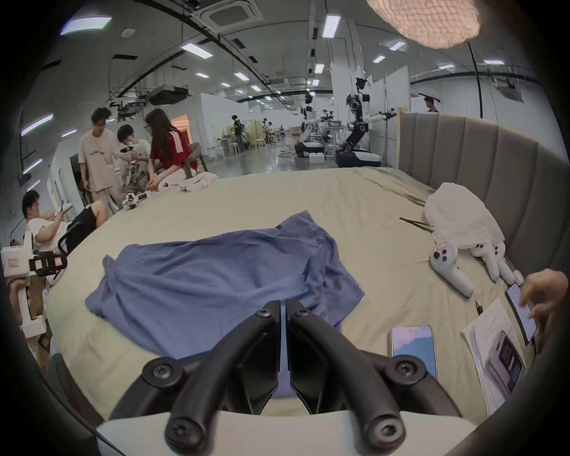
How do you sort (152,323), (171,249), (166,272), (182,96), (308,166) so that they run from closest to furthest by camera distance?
1. (152,323)
2. (166,272)
3. (171,249)
4. (308,166)
5. (182,96)

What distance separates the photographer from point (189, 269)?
328 millimetres

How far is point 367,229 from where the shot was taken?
1.270ft

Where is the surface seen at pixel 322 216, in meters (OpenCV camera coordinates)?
(0.104, -0.032, 0.457)

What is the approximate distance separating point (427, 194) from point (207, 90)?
8.317 metres

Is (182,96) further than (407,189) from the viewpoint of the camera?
Yes

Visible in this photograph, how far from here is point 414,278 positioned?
24.5 centimetres

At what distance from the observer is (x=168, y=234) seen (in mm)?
463

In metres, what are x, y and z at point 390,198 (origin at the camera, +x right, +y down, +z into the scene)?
(0.373, -0.106, 0.517)

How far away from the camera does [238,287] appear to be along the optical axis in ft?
0.926

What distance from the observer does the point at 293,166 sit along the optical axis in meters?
3.200

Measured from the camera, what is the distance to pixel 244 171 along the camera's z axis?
3.439m

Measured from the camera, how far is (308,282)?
0.260 metres

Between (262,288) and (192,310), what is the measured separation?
0.132 meters

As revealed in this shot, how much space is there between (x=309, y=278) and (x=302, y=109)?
418.5cm

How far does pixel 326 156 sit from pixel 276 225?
136.52 inches

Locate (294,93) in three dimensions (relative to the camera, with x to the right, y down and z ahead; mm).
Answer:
(382, -5353, 5297)

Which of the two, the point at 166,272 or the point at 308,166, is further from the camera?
the point at 308,166

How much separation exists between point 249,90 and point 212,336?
26.361 ft

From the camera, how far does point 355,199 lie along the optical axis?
52.8cm

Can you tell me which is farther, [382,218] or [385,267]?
[382,218]

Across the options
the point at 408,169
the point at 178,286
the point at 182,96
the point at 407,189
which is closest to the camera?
the point at 178,286

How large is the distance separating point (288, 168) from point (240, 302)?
3198 mm
